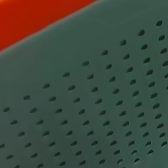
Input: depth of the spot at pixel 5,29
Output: ~20 centimetres
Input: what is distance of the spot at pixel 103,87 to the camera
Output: ~25 centimetres
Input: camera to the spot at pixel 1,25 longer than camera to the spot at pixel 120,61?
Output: no
